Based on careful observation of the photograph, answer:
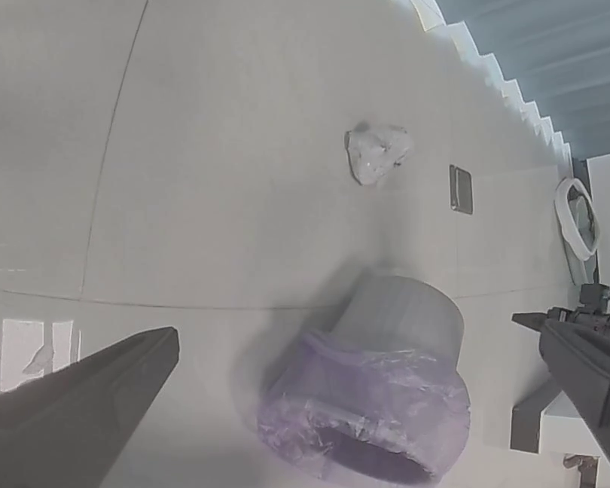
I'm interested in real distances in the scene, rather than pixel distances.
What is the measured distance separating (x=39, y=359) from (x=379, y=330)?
15.58 inches

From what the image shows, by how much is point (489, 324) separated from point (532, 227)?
1.713 ft

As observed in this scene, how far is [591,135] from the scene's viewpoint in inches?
61.53

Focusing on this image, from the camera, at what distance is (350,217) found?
681 mm

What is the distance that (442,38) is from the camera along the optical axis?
3.131 feet

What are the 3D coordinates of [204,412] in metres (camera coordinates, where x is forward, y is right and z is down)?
(0.496, -0.128, 0.216)

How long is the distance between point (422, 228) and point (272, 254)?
39.8 centimetres

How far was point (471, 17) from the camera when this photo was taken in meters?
0.903

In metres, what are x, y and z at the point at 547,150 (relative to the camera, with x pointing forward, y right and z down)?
(1.588, 1.136, -0.391)

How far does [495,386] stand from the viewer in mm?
1044

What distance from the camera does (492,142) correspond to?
3.673 feet

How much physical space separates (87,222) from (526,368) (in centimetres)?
134.6

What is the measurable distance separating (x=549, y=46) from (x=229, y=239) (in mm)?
1143

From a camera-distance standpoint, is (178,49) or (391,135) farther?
(391,135)

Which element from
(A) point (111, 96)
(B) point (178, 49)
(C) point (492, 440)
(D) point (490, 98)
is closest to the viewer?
(A) point (111, 96)

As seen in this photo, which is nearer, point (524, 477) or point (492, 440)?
point (492, 440)

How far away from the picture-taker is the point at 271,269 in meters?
0.570

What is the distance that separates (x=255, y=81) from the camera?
0.551 m

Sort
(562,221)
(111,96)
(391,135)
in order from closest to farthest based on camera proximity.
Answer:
(111,96)
(391,135)
(562,221)

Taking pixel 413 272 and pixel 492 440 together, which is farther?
pixel 492 440

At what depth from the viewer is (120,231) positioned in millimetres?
433

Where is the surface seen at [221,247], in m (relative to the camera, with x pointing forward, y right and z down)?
(0.518, -0.110, 0.006)

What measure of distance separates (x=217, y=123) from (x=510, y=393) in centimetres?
116.1
